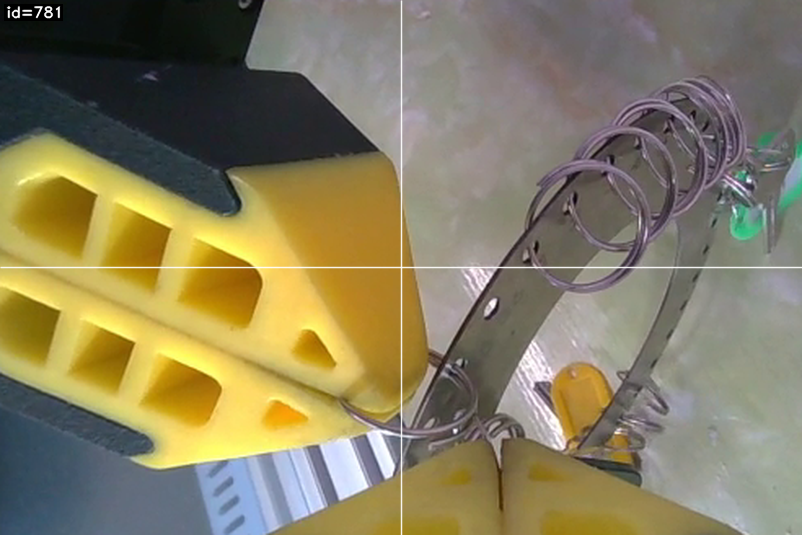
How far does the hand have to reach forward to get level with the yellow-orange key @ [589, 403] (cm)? 12.8cm or so.
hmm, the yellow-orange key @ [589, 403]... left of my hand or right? Confirmed: right.
